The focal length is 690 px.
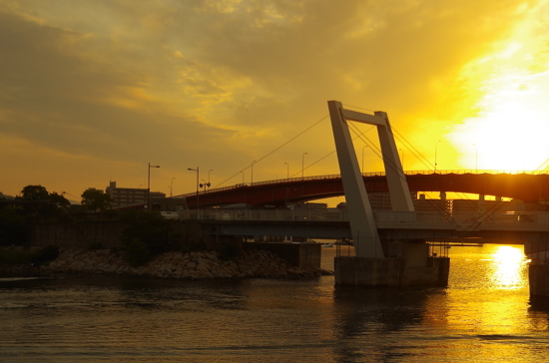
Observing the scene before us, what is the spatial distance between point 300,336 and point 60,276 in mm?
51977

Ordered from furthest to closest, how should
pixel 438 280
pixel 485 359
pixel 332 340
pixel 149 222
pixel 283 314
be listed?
1. pixel 149 222
2. pixel 438 280
3. pixel 283 314
4. pixel 332 340
5. pixel 485 359

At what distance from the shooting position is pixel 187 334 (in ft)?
108

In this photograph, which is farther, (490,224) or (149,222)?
(149,222)

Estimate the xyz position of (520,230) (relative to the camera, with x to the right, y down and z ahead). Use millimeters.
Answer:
(20591, 4100, 56110)

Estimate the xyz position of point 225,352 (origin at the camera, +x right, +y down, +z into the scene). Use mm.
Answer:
(-1971, 6876, 27596)

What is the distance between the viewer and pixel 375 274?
62945mm

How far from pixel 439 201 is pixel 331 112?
1890 cm

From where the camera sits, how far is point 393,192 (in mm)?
67981

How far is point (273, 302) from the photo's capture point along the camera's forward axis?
50.1 metres

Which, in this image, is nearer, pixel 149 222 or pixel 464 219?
pixel 464 219

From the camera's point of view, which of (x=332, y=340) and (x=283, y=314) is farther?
(x=283, y=314)

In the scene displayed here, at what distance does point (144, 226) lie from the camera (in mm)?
81416

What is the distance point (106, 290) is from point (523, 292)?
38.0 metres

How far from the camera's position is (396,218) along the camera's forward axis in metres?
63.5

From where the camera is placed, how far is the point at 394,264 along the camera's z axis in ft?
210

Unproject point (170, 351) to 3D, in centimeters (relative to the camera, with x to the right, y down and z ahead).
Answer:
(-417, 686, 2790)

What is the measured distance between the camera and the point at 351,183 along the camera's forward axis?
63736mm

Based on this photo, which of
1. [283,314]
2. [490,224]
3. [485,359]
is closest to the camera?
[485,359]

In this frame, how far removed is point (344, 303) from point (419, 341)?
61.7ft

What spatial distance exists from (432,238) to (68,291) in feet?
107

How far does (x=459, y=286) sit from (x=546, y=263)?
1783 centimetres

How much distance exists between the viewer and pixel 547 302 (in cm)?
5038
